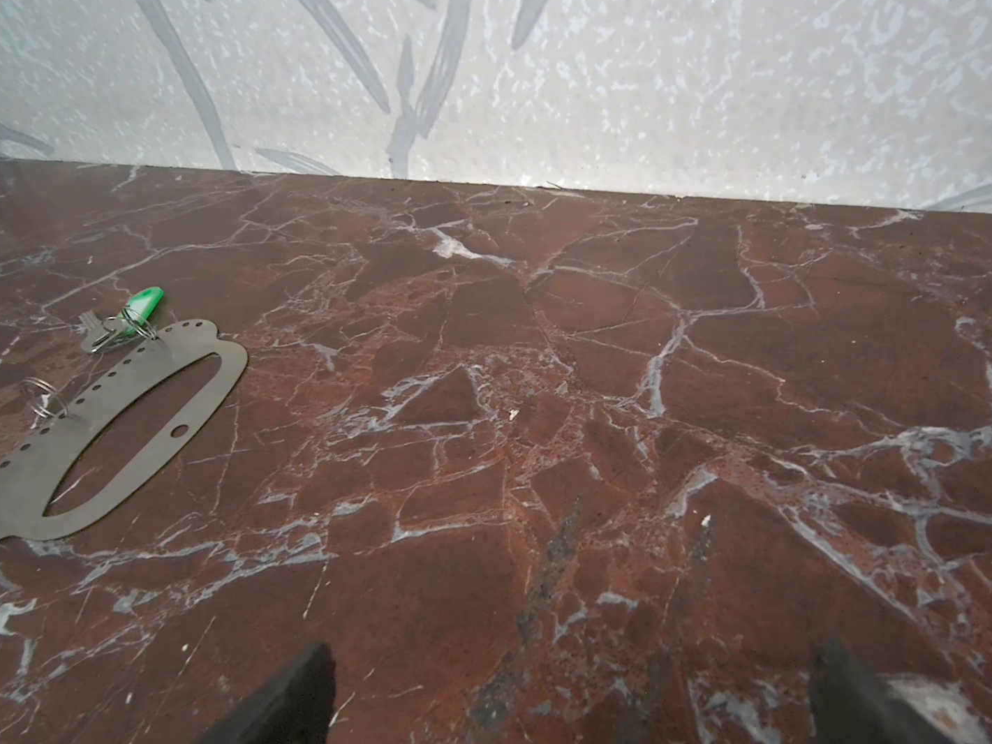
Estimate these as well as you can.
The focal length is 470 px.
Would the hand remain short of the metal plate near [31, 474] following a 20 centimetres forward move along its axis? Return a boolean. False
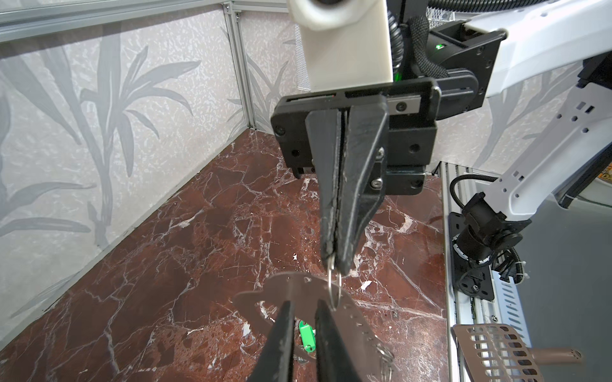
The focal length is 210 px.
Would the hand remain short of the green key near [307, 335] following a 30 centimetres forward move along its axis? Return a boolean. False
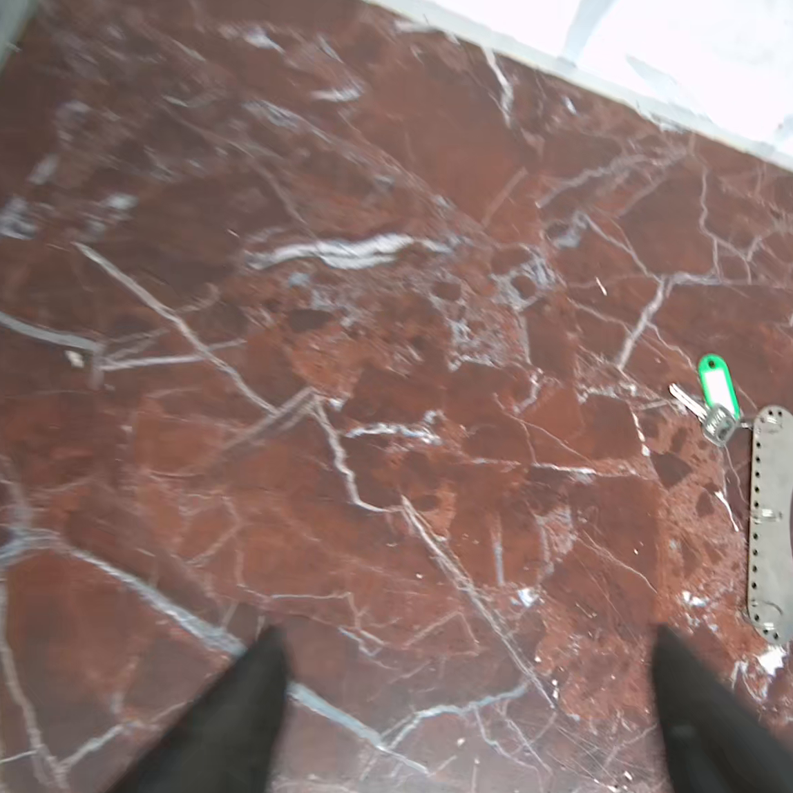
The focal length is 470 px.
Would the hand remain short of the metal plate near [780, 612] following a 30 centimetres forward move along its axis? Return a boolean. False
